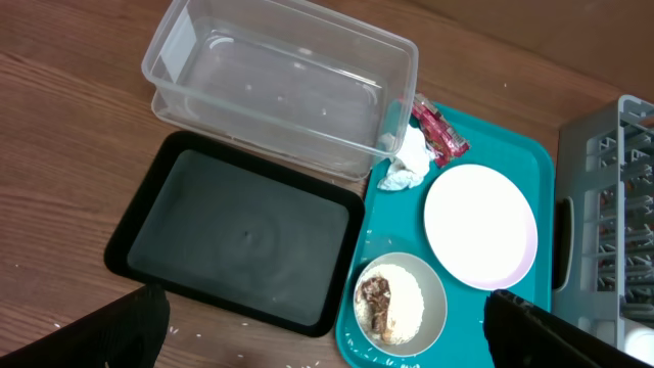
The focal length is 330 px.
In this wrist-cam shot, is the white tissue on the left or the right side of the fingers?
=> Right
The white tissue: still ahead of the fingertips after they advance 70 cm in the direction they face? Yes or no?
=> No
